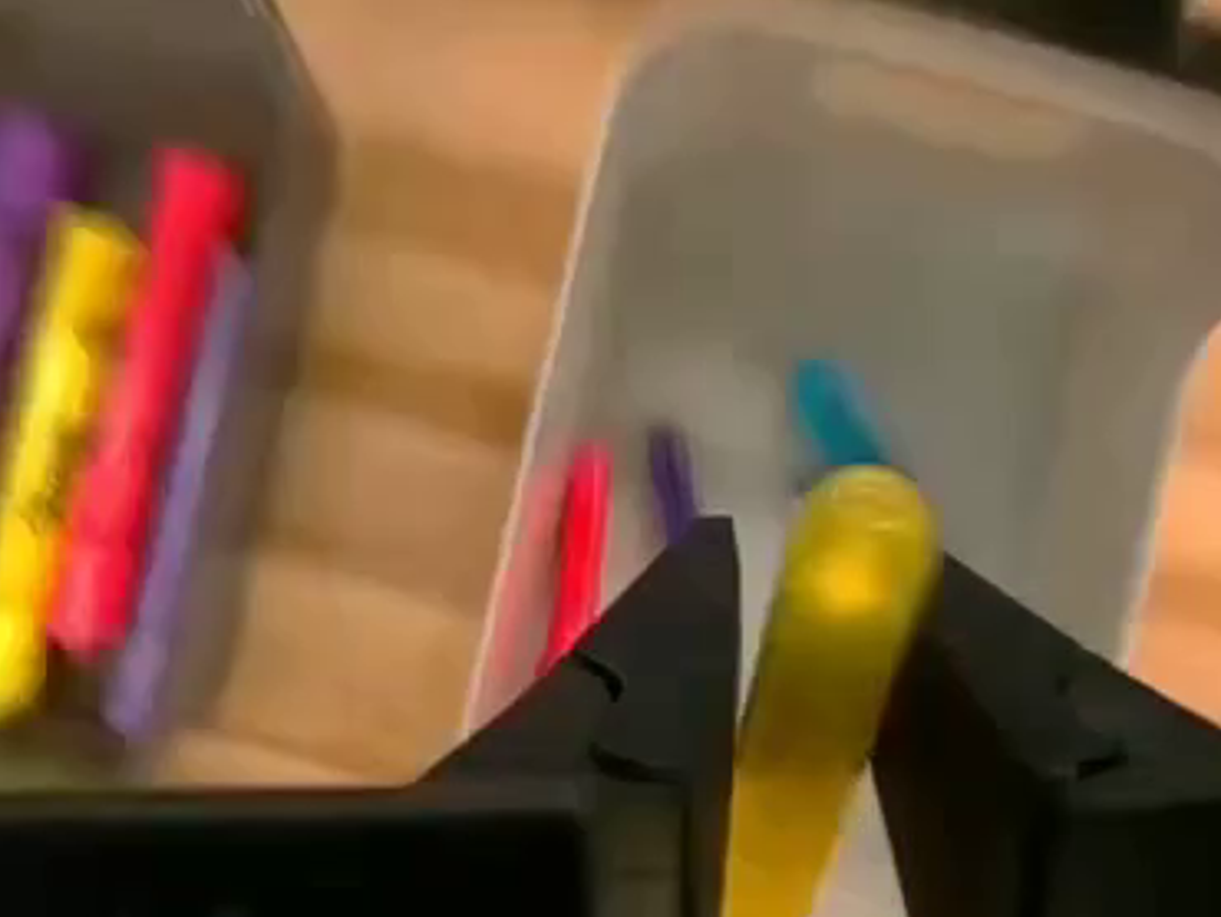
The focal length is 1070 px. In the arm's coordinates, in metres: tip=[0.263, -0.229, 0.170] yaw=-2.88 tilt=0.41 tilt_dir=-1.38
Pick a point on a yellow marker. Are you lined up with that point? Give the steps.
Yellow marker: at (800, 677)
Spot straight below the gripper: (804, 557)
Offset right in the image ≈ -0.004 m
Offset up in the image ≈ -0.006 m
Image right, in the arm's axes = (cos(yaw), sin(yaw)) = (cos(-2.88), sin(-2.88)) = (-0.966, -0.259)
Image up, in the arm's axes = (-sin(yaw), cos(yaw)) = (0.259, -0.966)
Move = offset right × image right + offset up × image up = -0.004 × (-0.966, -0.259) + (-0.006) × (0.259, -0.966) = (0.002, 0.007) m
New position = tip + move = (0.263, -0.229) + (0.002, 0.007) = (0.265, -0.222) m
Length of the move = √(0.002² + 0.007²) = 0.007 m
Lined up (within 0.02 m)? 0.007 < 0.02, so yes
